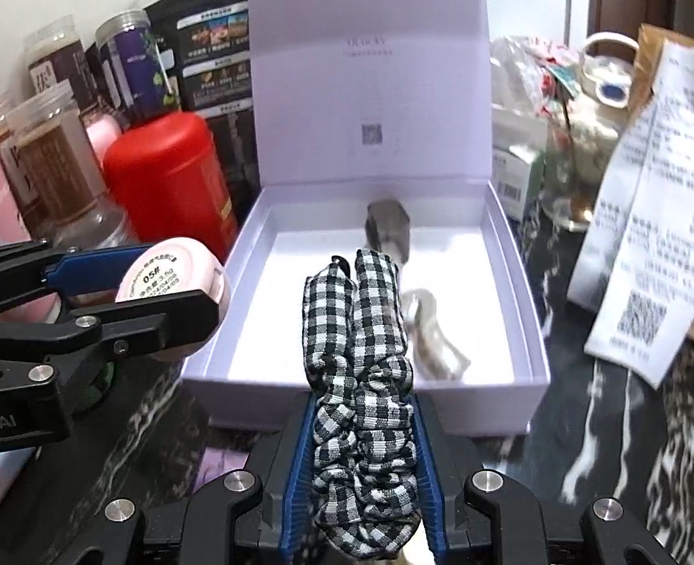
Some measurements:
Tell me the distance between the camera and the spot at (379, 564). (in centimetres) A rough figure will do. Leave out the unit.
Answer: 15
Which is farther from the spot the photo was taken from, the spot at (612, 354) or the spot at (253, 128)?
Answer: spot at (253, 128)
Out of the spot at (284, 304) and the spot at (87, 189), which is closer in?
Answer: spot at (87, 189)
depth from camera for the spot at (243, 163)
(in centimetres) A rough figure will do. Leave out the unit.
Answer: 39
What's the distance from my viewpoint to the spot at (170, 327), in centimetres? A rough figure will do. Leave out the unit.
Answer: 13
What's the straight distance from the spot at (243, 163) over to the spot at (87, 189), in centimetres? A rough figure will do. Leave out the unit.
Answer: 17
